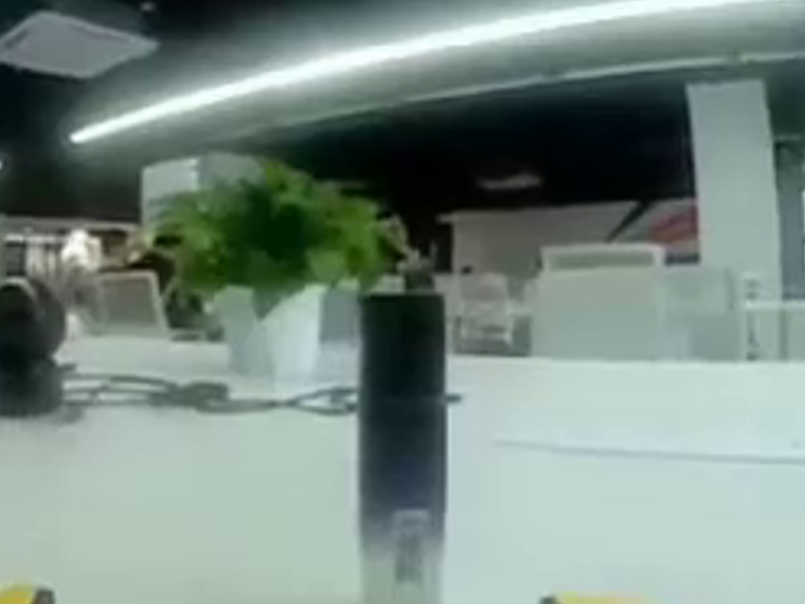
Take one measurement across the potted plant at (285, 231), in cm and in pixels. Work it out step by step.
Actual size ≈ 25.1 cm
Edges: (217, 317), (324, 183)
Size in the image = √((324 − 217)² + (317 − 183)²) = 171 px
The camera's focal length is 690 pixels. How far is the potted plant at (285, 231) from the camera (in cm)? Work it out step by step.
Distance = focal length × actual size / size in the image = 690 × 25.1 / 171 = 101.3 cm
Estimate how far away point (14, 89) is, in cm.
440.2
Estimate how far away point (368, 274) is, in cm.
97.2
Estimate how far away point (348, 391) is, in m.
0.82
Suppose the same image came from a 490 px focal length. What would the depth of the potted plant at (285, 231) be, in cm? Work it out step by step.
Distance = focal length × actual size / size in the image = 490 × 25.1 / 171 = 71.9 cm
